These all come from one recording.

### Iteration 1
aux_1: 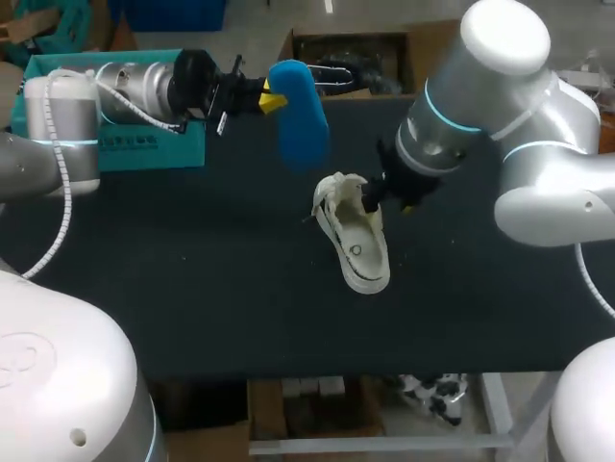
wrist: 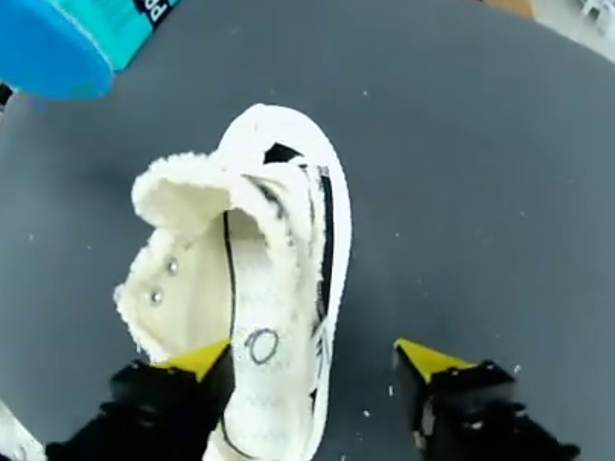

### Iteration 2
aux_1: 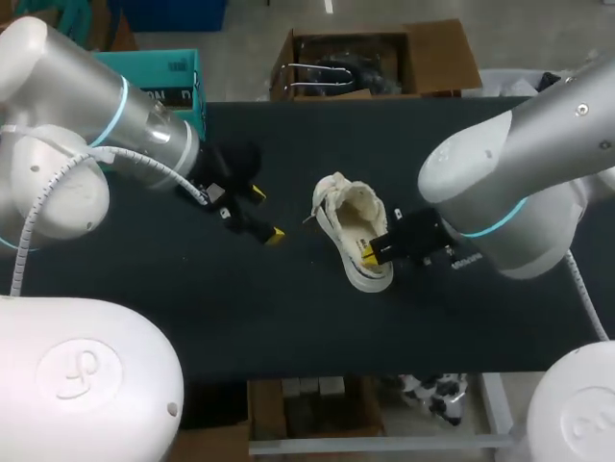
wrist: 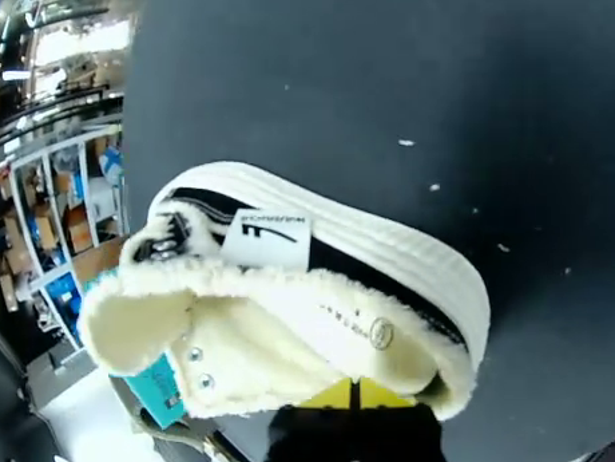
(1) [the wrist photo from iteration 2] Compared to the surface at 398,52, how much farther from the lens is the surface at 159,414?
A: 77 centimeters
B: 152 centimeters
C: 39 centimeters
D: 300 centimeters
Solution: C
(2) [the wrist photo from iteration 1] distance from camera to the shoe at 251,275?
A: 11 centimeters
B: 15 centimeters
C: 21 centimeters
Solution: C
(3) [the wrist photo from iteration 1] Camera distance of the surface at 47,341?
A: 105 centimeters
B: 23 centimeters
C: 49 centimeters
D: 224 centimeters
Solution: B
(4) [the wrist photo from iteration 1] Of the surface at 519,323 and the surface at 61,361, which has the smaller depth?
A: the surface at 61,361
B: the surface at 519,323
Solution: B
